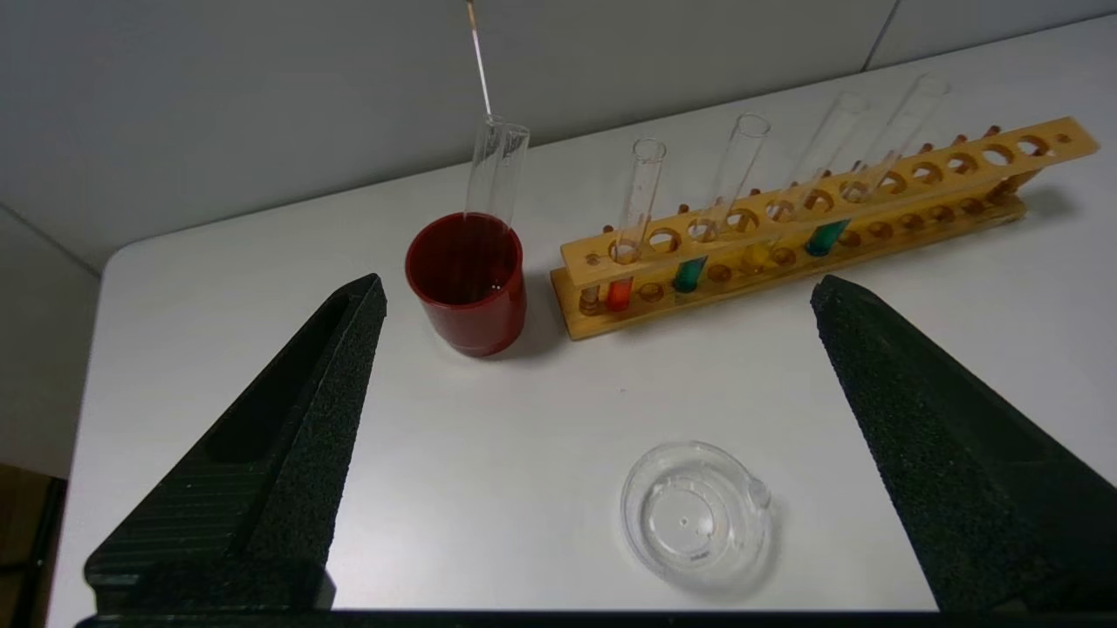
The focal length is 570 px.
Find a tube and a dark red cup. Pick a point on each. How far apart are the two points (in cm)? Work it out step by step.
Tube: pixel (750, 129), depth ≈ 31.2 cm
Dark red cup: pixel (463, 267), depth ≈ 42.7 cm
Offset in the image plane ≈ 19.0 cm
Depth offset = 42.7 − 31.2 = 11.5 cm
Total distance = √(offset in the image plane² + depth offset²) = √(19.0² + 11.5²) = 22.2 cm
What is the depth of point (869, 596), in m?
0.355
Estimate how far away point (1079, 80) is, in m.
0.565
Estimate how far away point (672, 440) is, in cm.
41.1
